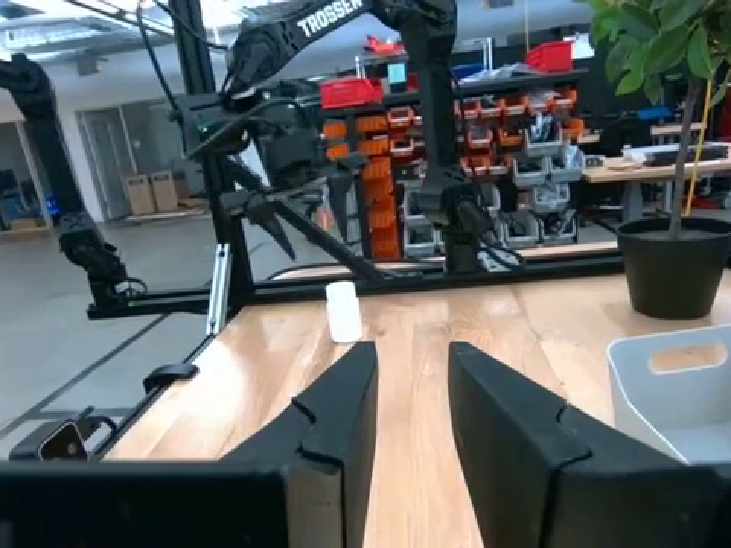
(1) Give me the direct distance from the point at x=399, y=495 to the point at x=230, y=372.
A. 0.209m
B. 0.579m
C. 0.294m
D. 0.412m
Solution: C
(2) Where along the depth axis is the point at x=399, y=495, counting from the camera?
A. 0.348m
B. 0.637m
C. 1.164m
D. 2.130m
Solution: A
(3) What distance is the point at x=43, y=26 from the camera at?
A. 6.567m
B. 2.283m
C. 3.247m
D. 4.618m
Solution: D
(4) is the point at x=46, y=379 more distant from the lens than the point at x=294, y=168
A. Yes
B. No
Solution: A
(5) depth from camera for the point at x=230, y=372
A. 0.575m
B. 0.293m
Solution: A
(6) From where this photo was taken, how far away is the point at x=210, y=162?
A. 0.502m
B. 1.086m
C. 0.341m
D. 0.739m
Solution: D
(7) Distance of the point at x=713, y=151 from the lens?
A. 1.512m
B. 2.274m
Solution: B
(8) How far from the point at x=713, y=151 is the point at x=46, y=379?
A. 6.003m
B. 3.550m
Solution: B
